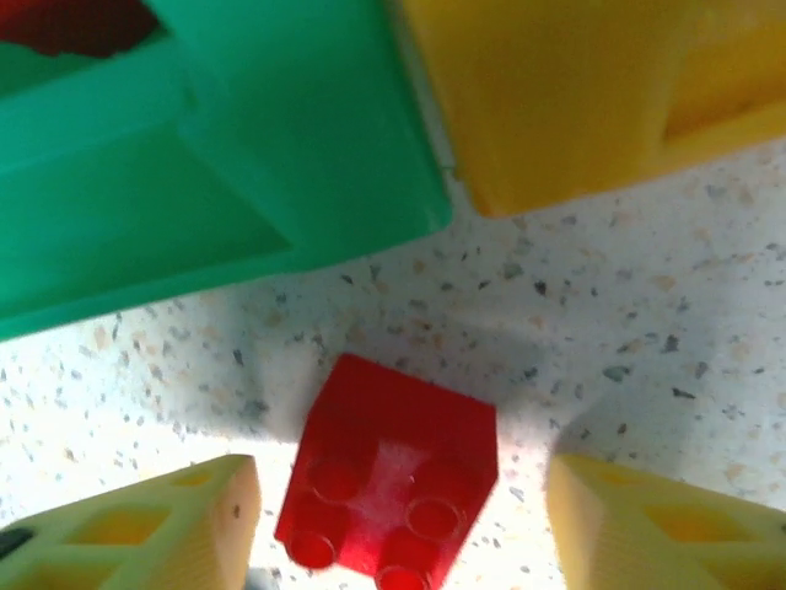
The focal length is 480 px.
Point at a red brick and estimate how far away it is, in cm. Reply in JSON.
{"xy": [391, 462], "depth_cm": 7.7}
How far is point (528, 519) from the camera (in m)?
0.099
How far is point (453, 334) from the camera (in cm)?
8.7
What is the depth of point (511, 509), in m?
0.099
